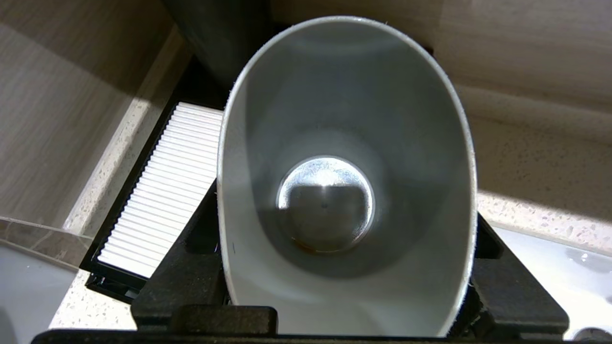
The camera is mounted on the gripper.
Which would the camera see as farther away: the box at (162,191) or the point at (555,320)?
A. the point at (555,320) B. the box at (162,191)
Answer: B
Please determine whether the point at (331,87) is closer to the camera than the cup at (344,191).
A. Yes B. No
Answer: A
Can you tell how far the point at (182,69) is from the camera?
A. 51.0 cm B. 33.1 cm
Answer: B
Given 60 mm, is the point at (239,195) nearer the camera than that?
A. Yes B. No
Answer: B
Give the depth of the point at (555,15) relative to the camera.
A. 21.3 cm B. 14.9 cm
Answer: A
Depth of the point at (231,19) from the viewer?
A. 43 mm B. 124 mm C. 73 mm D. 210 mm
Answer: D
